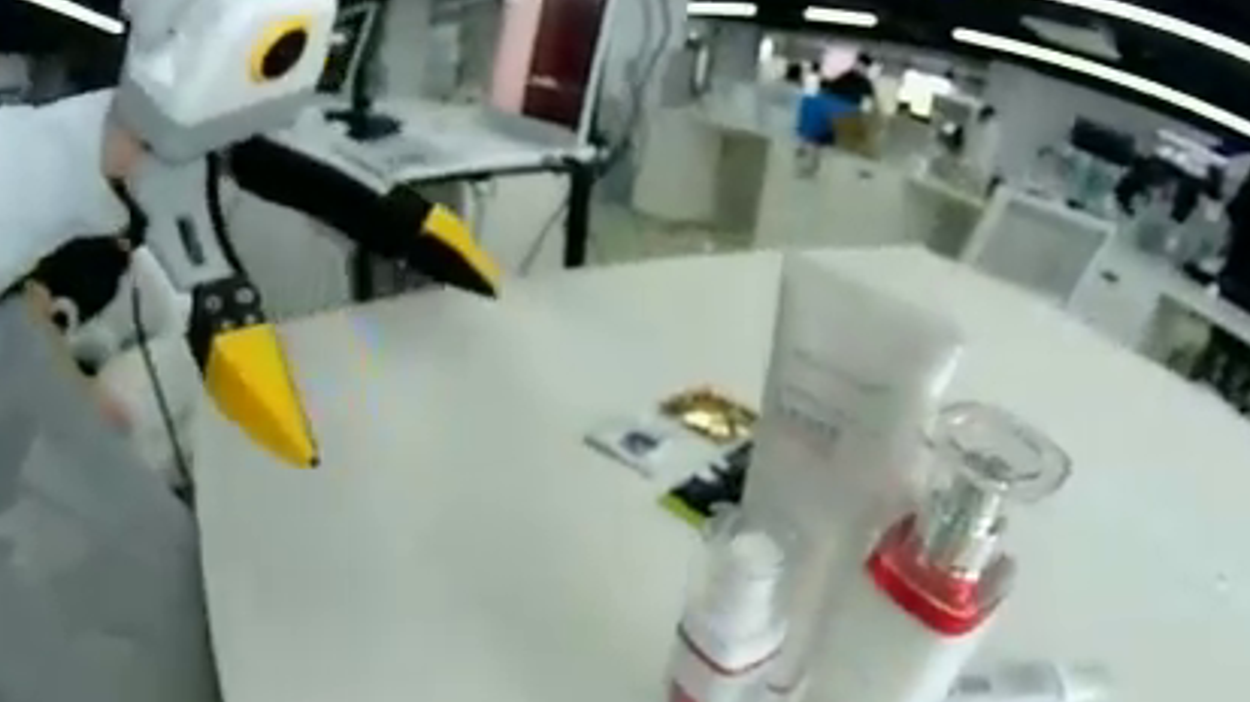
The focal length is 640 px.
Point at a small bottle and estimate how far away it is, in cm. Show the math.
Location: (730, 639)
Opposite edges: (676, 638), (763, 674)
Size in the image = sqrt((763 - 676)^2 + (674 - 638)^2) = 94 px
Real size ≈ 2.9 cm
Distance = focal length * real size / size in the image = 640 * 2.9 / 94 = 19.7 cm
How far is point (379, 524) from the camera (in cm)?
33.0
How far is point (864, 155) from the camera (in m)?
2.612
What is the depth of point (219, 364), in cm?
16.2
